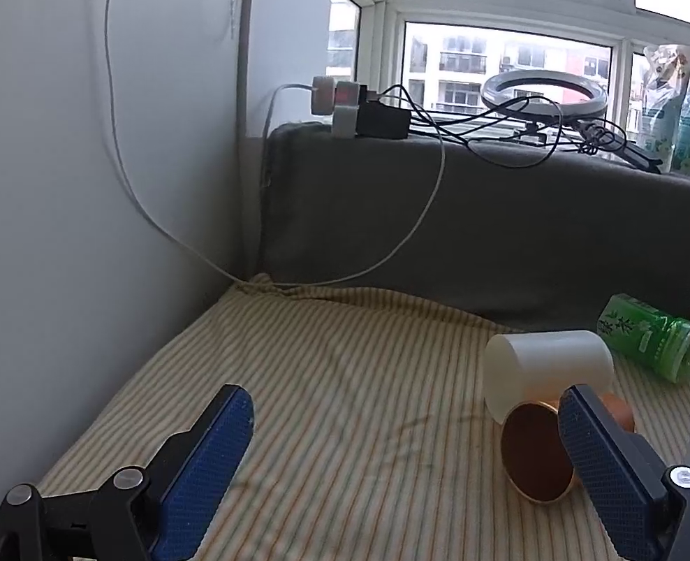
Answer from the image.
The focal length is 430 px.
Of the surface at (45,371) and the surface at (596,22), the lower depth value goes to the surface at (45,371).
The difference in camera distance, the surface at (464,102) minus the surface at (175,189), is 71 cm.
Of the surface at (475,74) and the surface at (68,183), the more distant from the viewpoint is the surface at (475,74).
The z-distance from the camera to the surface at (348,430) is 32 cm.
